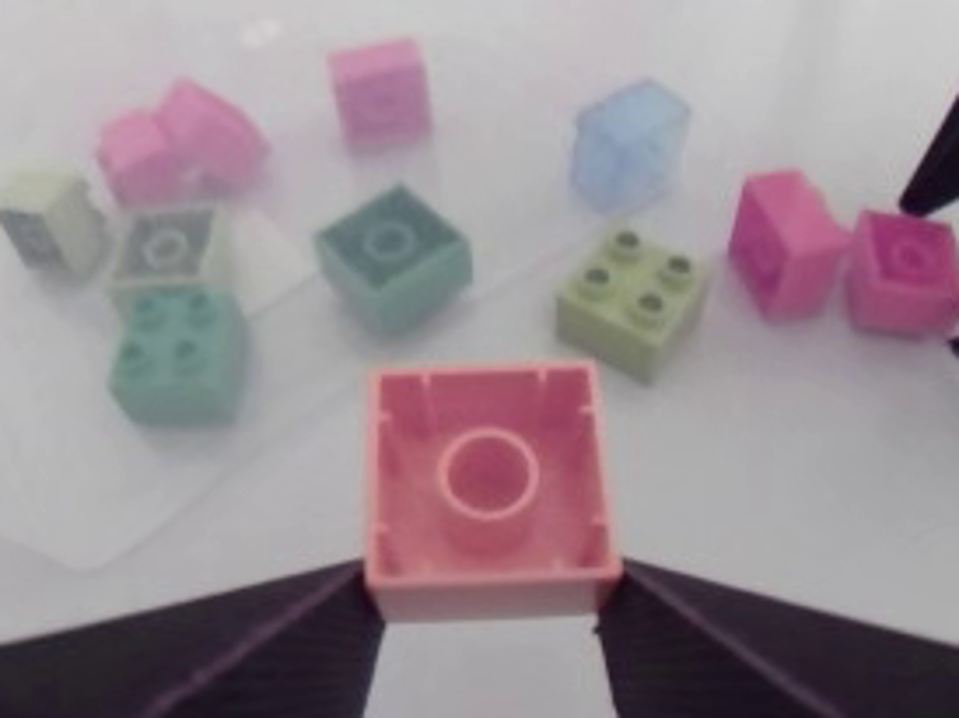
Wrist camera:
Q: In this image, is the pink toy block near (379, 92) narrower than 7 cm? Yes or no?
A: yes
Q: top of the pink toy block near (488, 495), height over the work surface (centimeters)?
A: 8.7 cm
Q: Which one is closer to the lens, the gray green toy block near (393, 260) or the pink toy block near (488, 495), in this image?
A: the pink toy block
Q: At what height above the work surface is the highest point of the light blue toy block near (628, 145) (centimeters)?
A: 3.3 cm
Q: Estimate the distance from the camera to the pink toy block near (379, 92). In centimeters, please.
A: 25.4 cm
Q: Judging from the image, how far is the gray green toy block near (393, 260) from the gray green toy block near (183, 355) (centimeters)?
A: 6.1 cm
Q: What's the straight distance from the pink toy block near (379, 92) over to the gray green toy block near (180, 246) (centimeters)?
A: 8.5 cm
